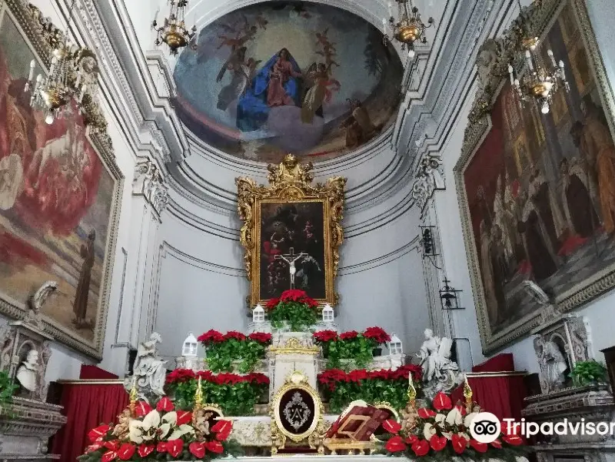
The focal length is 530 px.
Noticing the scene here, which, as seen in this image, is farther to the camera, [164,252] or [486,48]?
[164,252]

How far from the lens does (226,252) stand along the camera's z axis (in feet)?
45.5

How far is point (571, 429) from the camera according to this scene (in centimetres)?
533

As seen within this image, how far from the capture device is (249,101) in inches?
593

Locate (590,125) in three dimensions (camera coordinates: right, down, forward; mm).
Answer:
(2931, -1086, 5507)

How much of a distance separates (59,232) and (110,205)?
2.19 metres

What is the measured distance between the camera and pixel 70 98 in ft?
25.3

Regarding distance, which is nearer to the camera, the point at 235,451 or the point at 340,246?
the point at 235,451

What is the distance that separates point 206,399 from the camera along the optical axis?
6982 millimetres

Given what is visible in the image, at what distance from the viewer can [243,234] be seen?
44.5 feet

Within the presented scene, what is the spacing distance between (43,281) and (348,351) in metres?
4.36

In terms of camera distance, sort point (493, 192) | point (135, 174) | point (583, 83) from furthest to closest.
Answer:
point (135, 174), point (493, 192), point (583, 83)

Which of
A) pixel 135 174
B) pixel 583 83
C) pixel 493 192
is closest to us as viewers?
pixel 583 83

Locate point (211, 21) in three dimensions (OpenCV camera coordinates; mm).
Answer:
(-2455, -5309, 13335)

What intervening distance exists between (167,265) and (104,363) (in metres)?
3.82

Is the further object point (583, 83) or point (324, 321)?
point (324, 321)

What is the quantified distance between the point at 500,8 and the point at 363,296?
7.40 meters

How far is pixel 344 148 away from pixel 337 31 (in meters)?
3.26

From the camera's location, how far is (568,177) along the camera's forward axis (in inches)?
235

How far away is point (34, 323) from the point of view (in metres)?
6.13

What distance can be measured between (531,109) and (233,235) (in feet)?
29.3

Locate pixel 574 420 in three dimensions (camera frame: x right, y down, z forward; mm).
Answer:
(2676, 1899, 5330)

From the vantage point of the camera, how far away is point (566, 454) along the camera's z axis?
5427 mm
